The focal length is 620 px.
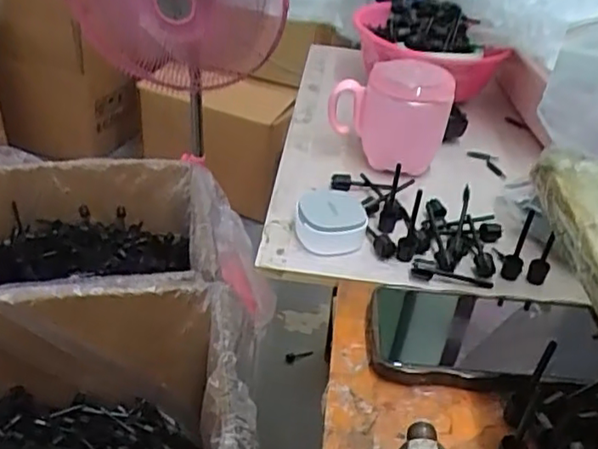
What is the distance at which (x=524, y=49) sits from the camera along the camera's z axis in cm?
63.5

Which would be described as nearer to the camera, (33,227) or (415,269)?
(415,269)

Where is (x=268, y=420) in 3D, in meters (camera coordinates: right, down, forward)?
(-0.059, 0.389, 1.235)

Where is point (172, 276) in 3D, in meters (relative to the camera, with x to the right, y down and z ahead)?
(-0.171, 0.071, 0.846)

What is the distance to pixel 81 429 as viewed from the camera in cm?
86.3

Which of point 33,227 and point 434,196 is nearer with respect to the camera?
point 434,196

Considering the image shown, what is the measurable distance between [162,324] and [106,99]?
45.53 inches

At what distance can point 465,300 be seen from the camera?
1.690 feet

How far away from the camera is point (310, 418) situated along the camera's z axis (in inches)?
47.84

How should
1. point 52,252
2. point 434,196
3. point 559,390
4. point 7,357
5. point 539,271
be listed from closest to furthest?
point 559,390
point 539,271
point 434,196
point 7,357
point 52,252

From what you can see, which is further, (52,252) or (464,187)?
(52,252)

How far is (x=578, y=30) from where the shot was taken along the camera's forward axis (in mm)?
288

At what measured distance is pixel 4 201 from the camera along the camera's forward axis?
1.088m

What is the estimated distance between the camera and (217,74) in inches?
56.14

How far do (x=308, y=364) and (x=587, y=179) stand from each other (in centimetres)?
101.9

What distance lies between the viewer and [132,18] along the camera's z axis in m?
1.042

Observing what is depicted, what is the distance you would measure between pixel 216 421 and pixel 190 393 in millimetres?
251

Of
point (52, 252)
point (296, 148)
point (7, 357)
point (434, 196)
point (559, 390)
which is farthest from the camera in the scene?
point (52, 252)

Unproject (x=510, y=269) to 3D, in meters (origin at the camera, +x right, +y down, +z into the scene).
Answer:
(0.166, 0.036, 0.479)

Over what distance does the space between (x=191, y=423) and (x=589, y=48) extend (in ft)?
2.699

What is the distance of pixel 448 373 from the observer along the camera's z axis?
381 millimetres

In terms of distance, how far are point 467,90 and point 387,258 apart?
0.320 meters

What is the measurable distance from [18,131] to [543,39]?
168.8cm
